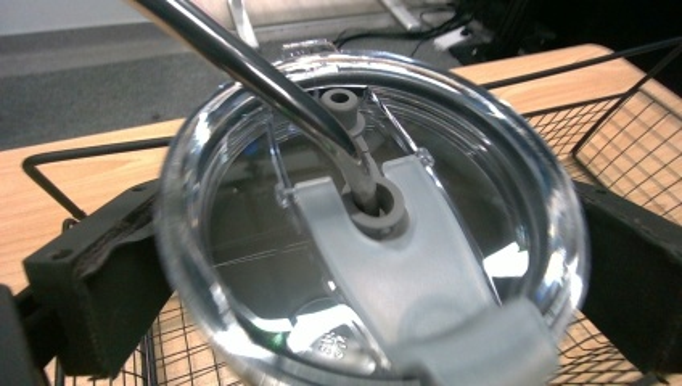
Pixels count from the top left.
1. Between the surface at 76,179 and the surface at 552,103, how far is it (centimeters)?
44.4
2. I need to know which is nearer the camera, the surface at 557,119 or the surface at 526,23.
surface at 557,119
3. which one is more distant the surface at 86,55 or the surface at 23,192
surface at 86,55
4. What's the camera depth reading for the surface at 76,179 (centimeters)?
26.4
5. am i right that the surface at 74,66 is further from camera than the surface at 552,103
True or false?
true
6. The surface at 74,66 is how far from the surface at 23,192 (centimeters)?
140.7
